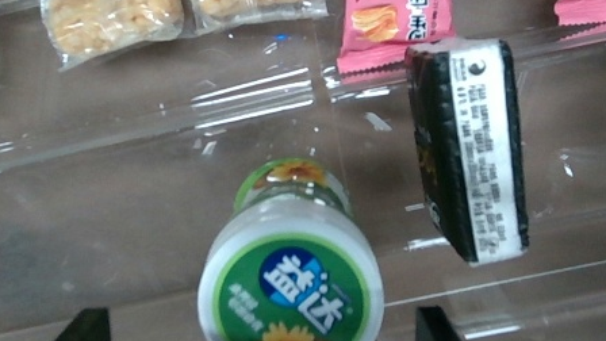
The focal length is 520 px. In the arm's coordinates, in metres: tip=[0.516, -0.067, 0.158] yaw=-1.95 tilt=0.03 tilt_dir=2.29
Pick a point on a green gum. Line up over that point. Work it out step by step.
Green gum: at (291, 282)
Spot straight below the gripper: (268, 312)
Error right in the picture ≈ 0.007 m
Error up in the picture ≈ 0.012 m
Picture right, in the arm's axes = (cos(yaw), sin(yaw)) = (cos(-1.95), sin(-1.95)) = (-0.370, -0.929)
Picture up, in the arm's axes = (-sin(yaw), cos(yaw)) = (0.929, -0.370)
Move = error right × picture right + error up × picture up = 0.007 × (-0.370, -0.929) + 0.012 × (0.929, -0.370) = (0.009, -0.011) m
Goal = tip + move = (0.516, -0.067) + (0.009, -0.011) = (0.525, -0.078) m
Distance to move = √(0.009² + (-0.011)²) = 0.014 m
Lined up to begin with (within 0.02 m)? 0.014 < 0.02, so yes
